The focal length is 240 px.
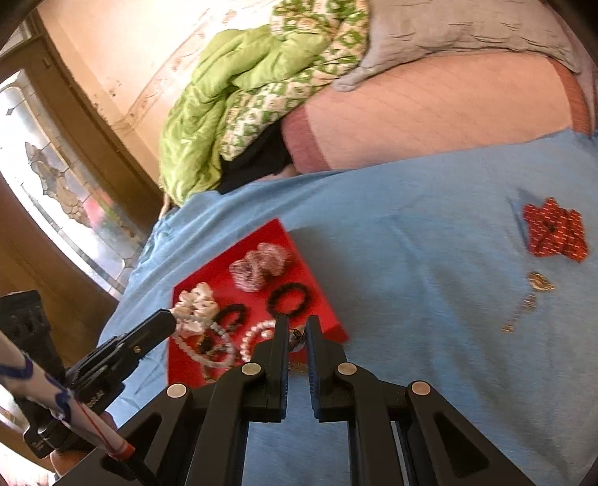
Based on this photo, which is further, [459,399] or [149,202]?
[149,202]

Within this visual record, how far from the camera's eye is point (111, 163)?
86.1 cm

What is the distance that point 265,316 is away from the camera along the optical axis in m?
0.297

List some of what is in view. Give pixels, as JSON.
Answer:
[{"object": "red scrunchie", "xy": [554, 234]}, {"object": "gold chain", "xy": [533, 298]}]

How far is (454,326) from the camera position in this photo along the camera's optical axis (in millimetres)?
179

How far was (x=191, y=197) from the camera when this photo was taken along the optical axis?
0.662m

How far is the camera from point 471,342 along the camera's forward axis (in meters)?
0.159

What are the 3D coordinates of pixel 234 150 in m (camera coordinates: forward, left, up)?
(0.603, 0.172, 0.252)

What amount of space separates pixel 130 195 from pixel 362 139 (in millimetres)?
1084

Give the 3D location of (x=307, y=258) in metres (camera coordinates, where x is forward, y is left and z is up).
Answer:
(0.346, -0.012, -0.022)

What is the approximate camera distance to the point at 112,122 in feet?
2.727

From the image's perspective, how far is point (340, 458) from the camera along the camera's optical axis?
13.9cm

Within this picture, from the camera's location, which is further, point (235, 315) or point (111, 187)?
point (111, 187)

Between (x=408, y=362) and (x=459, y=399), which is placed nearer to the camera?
(x=459, y=399)

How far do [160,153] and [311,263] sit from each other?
724 millimetres

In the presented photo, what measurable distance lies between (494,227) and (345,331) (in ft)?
0.728

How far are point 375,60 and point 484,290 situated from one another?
42.7 centimetres

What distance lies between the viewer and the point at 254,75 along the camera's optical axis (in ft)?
1.532
